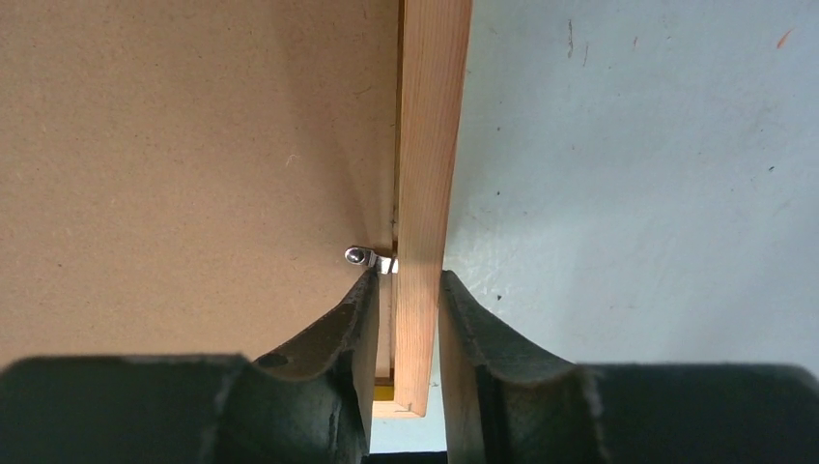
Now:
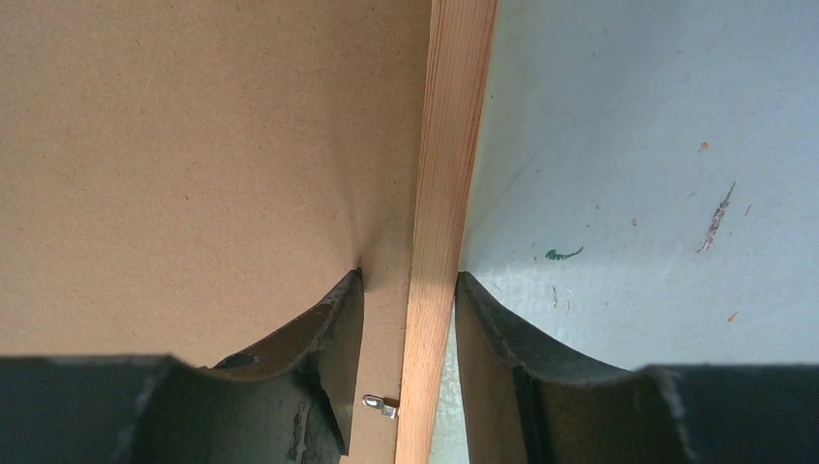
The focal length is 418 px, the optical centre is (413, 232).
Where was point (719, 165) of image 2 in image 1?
out of view
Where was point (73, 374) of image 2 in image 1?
on the gripper
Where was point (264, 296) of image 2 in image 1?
[157, 101]
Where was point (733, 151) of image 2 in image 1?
out of view
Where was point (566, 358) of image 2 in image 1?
on the gripper
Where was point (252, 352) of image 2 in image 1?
on the gripper
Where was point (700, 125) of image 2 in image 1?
out of view
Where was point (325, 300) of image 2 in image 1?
on the gripper
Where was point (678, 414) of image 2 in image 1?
on the gripper
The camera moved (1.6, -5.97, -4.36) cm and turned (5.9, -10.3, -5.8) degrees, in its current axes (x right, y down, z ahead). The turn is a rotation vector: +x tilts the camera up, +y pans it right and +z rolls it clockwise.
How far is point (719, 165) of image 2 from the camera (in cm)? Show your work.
Match in image 1: out of view, so can't triangulate
Depth ≈ 11.8 cm
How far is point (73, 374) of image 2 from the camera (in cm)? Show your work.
Match in image 1: it moves with the camera, so can't triangulate
Depth ≈ 3.2 cm
